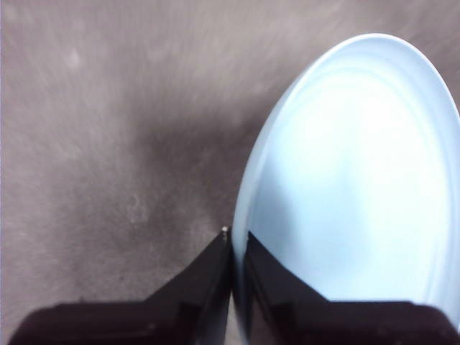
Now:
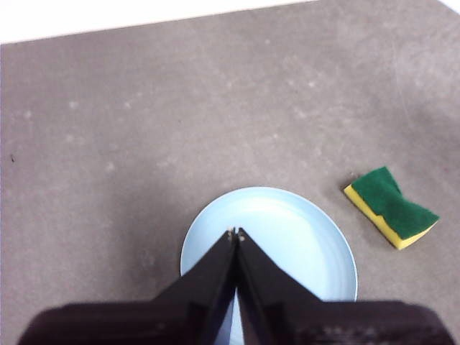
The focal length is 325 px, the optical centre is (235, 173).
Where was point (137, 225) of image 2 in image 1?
[121, 156]
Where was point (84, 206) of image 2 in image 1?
[38, 125]
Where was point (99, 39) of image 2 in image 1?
out of view
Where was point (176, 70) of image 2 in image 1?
out of view
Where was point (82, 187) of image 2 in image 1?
[34, 94]
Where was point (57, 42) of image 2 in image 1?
out of view
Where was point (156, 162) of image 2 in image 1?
[147, 52]
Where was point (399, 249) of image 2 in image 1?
out of view
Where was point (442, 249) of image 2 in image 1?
out of view
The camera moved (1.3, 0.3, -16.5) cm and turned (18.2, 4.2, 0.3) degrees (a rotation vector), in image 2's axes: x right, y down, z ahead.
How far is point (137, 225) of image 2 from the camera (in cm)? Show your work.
Match in image 1: (121, 156)
Lens distortion: small
Corrected for the turn = (121, 156) rotated by (-18.2, -4.2, -0.3) degrees = (89, 263)
Parallax in x = 89 - 137 = -48 px
Pixels from centre = 89 - 235 = -146 px
Depth = (focal length * move right - pixels from centre * move ahead) / parallax = (325 * 1.3 - (-146) * (-16.5)) / (-48) = (422.5 - 2409) / (-48) = -1986.5 / (-48) = 41.4 cm
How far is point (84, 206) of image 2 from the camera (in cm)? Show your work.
Match in image 1: (38, 125)
Lens distortion: small
Corrected for the turn = (38, 125) rotated by (-18.2, -4.2, -0.3) degrees = (3, 231)
Parallax in x = 3 - 84 = -81 px
Pixels from centre = 3 - 235 = -232 px
Depth = (focal length * move right - pixels from centre * move ahead) / parallax = (325 * 1.3 - (-232) * (-16.5)) / (-81) = (422.5 - 3828) / (-81) = -3405.5 / (-81) = 42.0 cm
